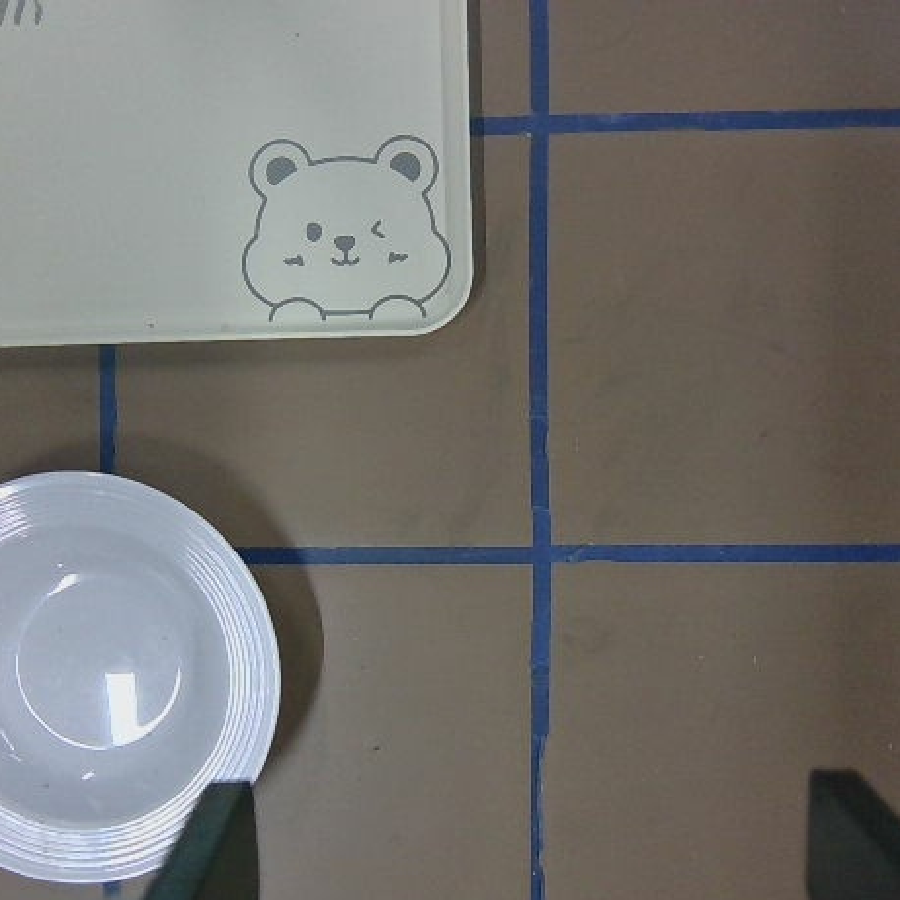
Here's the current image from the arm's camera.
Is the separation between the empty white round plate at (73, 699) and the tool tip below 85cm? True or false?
True.

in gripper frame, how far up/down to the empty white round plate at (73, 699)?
11.1cm down.

